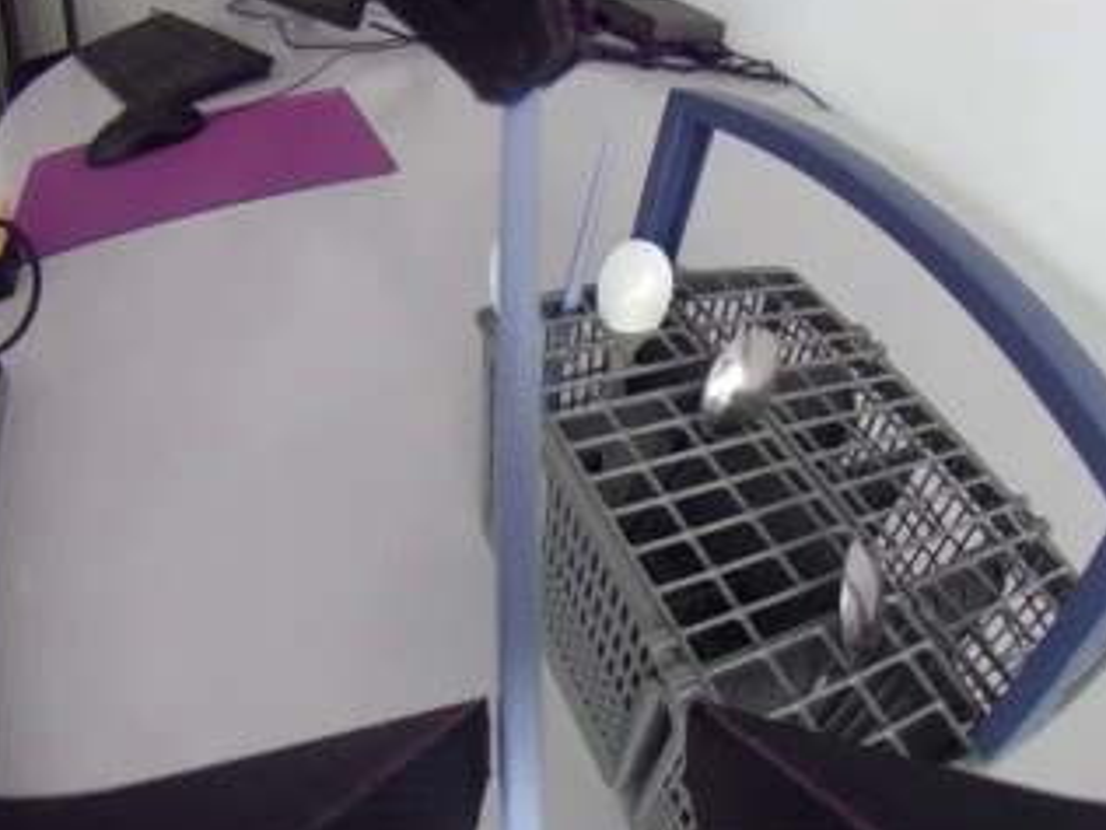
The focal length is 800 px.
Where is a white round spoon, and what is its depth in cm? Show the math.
Pixel: (631, 281)
Edge pixels: (635, 239), (635, 341)
Apparent span = 341 - 239 = 102 px
Actual span: about 3.7 cm
Depth = focal length * actual span / apparent span = 800 * 3.7 / 102 = 29.0 cm
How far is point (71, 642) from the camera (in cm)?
29.9
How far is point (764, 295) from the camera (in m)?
0.321
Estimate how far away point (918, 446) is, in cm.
26.8
